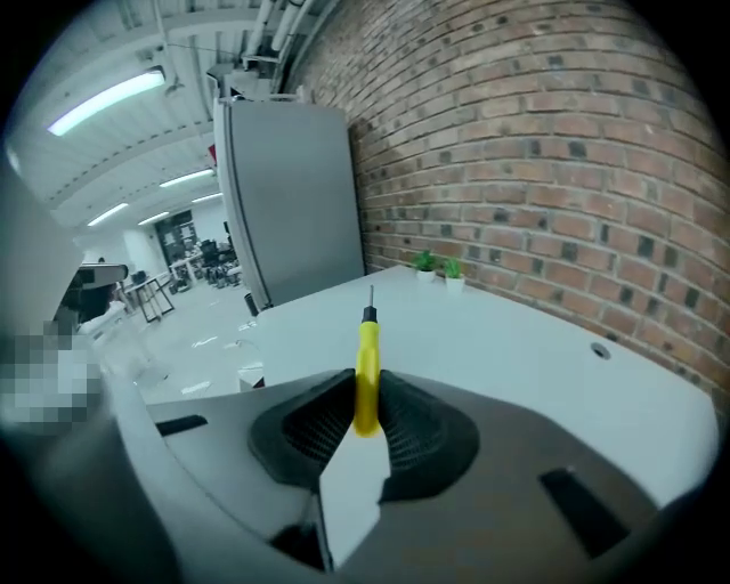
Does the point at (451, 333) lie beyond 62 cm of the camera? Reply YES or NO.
NO
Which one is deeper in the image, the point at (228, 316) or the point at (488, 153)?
The point at (228, 316)
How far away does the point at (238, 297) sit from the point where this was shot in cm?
Around 249.0 cm
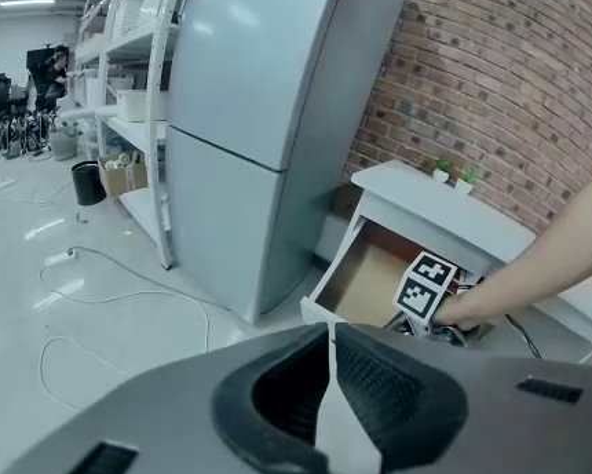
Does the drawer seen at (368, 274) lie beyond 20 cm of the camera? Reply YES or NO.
YES
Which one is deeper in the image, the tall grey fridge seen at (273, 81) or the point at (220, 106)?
The point at (220, 106)
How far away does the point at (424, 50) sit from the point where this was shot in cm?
Around 55.2 cm
